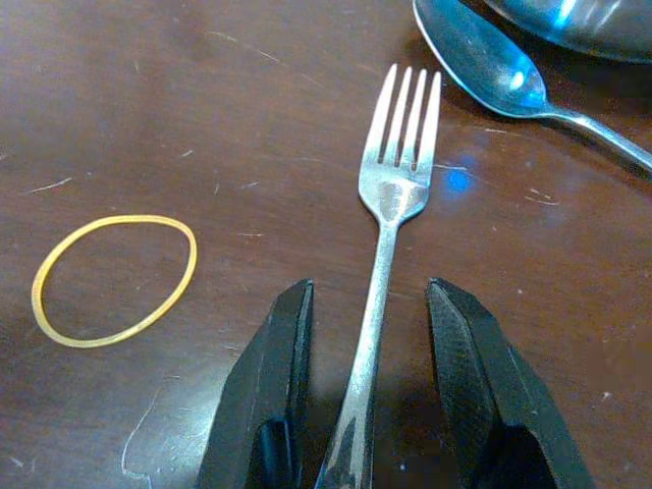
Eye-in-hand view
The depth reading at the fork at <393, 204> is 12.2 centimetres.
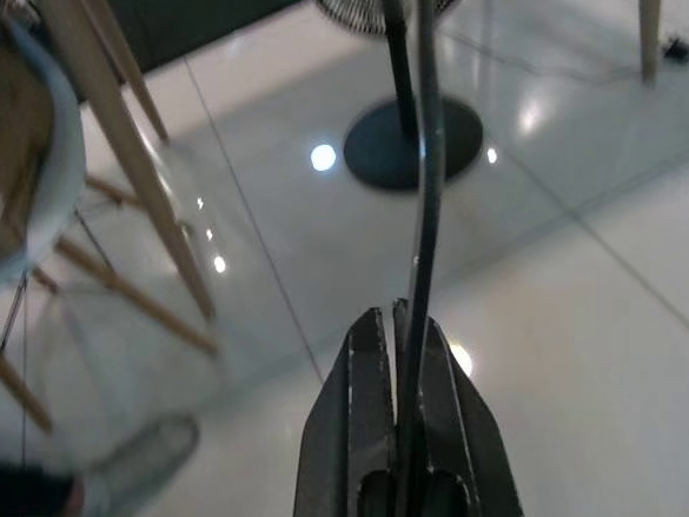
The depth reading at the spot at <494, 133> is 106.0 centimetres.
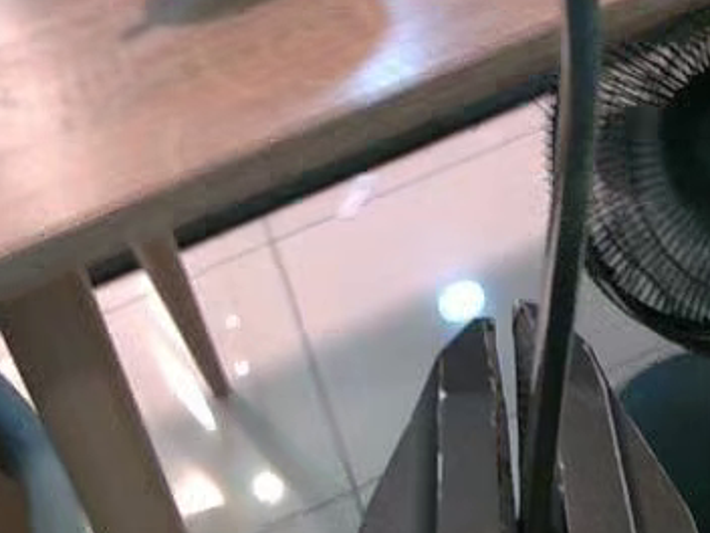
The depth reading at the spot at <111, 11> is 43.2 centimetres.
